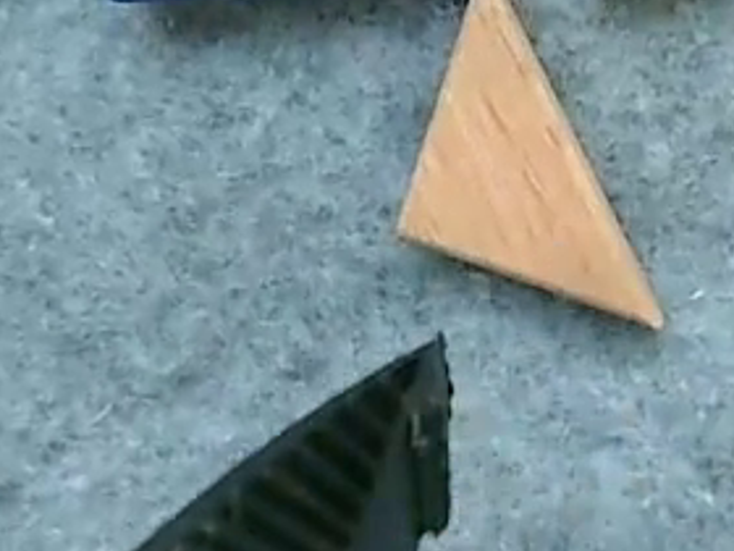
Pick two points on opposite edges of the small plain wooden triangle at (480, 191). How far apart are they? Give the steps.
Actual size ≈ 2.7 cm
Edges: (397, 232), (581, 142)
Size in pixels = sqrt((581 - 397)^2 + (232 - 142)^2) = 205 px
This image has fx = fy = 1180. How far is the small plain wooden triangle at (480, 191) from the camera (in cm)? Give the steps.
Depth = focal length * actual size / size in pixels = 1180 * 2.7 / 205 = 15.5 cm
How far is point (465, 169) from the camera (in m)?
0.146
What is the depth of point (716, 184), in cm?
14.8
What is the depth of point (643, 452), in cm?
15.4
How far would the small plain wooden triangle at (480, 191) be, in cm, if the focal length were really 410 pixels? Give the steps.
Depth = focal length * actual size / size in pixels = 410 * 2.7 / 205 = 5.4 cm
